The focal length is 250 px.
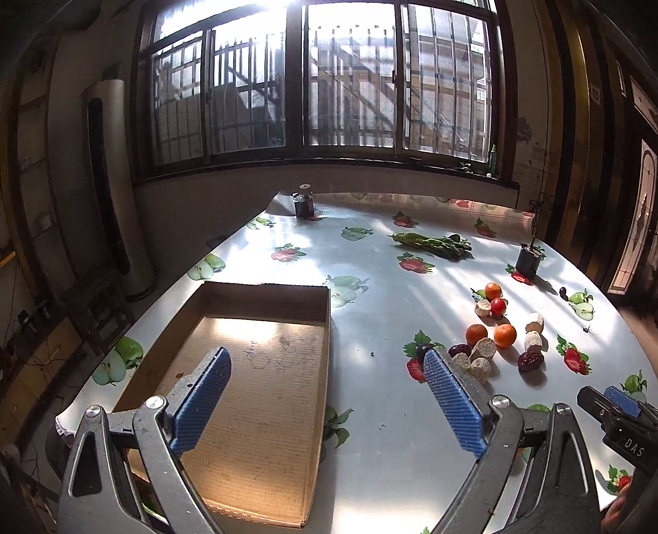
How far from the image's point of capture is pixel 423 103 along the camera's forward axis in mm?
1134

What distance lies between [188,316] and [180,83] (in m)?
1.92

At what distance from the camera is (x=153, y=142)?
1492mm

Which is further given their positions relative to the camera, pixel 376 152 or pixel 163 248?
pixel 163 248

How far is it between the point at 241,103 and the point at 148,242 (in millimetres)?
1339

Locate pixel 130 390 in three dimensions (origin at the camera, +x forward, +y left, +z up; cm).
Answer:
(19.0, 21.3, -12.2)

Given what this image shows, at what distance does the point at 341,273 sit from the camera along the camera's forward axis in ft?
1.51

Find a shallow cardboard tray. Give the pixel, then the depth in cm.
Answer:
(263, 411), 22.4 cm

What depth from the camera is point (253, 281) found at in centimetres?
43.9

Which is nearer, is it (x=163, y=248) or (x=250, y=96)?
(x=250, y=96)

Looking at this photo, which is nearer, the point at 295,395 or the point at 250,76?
the point at 295,395

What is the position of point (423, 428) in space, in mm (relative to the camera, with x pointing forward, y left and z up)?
(206, -95, -150)

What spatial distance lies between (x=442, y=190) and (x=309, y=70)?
1.07 meters

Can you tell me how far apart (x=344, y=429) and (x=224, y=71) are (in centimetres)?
191.8

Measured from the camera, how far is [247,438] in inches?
7.69

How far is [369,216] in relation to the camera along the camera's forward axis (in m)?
0.74

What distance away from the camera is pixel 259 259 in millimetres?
512

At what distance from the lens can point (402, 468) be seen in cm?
17.1
